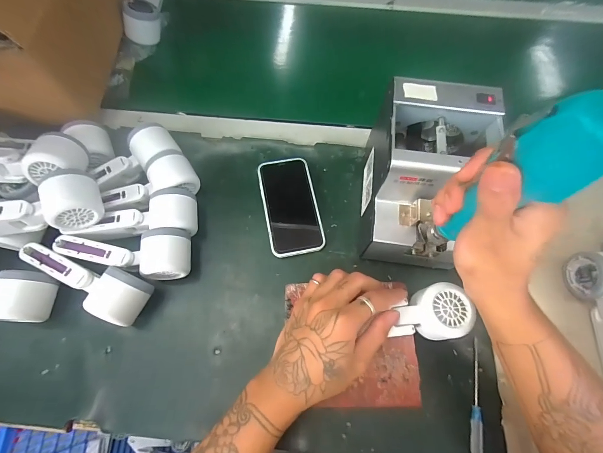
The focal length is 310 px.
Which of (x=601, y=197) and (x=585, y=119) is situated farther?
(x=601, y=197)

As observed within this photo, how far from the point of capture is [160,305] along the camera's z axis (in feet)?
1.30

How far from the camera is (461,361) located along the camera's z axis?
0.38 metres

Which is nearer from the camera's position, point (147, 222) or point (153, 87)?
point (147, 222)

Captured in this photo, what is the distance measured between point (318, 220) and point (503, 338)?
246mm

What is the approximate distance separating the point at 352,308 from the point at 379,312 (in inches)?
1.33

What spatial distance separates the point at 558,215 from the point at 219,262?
0.36 metres

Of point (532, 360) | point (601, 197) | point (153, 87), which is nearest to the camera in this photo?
point (532, 360)

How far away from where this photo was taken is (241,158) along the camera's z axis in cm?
47.7

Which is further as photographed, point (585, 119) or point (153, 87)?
point (153, 87)

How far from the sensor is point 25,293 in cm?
34.7

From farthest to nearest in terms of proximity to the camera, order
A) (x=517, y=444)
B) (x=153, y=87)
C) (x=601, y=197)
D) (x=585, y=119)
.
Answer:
(x=153, y=87)
(x=601, y=197)
(x=517, y=444)
(x=585, y=119)

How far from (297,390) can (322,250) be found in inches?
7.38

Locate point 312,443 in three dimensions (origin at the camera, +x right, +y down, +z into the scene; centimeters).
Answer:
(1.3, 25.5, 36.5)

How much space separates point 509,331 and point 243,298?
28.7 centimetres

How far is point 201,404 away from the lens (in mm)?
359

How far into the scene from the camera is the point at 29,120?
0.46 meters

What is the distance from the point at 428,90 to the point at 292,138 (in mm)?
214

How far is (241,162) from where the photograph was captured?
475 millimetres

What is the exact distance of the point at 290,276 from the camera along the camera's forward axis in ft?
1.35

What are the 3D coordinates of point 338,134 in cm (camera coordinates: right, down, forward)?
(6.0, -14.8, 50.0)

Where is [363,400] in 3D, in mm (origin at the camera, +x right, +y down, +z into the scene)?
(65, 182, 326)

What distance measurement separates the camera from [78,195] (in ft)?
1.17
